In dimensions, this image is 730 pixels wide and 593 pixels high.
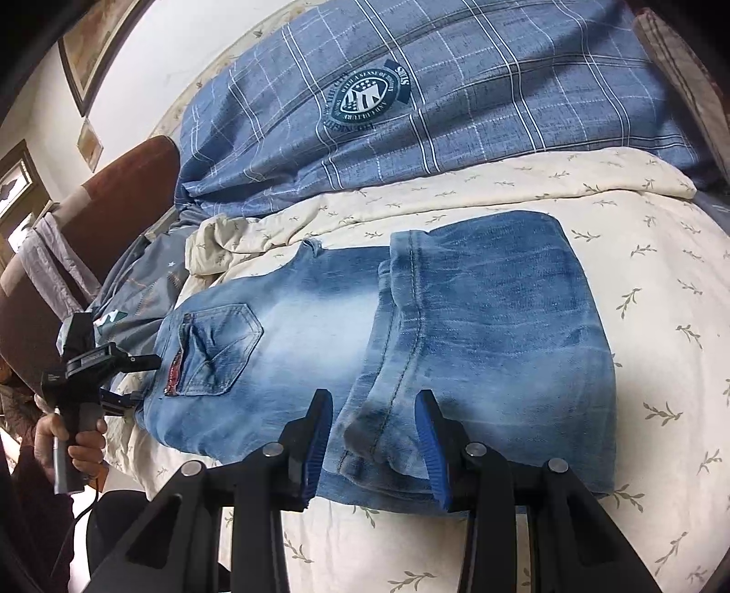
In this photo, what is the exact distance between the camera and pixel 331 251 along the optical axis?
267 millimetres

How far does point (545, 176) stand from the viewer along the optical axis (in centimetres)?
23.8

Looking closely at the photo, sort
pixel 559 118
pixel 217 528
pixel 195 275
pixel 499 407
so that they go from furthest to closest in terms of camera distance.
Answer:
pixel 195 275, pixel 559 118, pixel 499 407, pixel 217 528

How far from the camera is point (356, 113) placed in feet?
1.099

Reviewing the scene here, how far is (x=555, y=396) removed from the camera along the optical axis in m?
0.111

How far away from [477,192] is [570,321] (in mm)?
209

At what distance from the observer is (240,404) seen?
0.651 ft

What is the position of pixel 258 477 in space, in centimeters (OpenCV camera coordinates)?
(-3.1, 4.3, 6.5)

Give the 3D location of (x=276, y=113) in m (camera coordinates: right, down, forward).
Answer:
(-0.180, -0.399, 0.404)

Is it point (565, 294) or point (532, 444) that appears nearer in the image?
point (532, 444)

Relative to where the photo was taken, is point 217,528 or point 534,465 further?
point 534,465

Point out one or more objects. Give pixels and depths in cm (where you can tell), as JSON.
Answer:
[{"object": "round crest", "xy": [365, 96], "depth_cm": 32.9}, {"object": "cream leaf-print sheet", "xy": [648, 283]}, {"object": "brown headboard", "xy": [114, 219]}, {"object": "back pocket", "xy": [219, 351], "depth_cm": 23.9}]

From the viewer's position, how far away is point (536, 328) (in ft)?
0.447

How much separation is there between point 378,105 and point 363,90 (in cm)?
5.3

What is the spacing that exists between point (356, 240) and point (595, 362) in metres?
0.274

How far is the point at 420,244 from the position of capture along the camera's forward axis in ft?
0.655

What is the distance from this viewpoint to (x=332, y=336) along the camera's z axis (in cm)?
20.8

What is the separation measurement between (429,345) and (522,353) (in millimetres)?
55
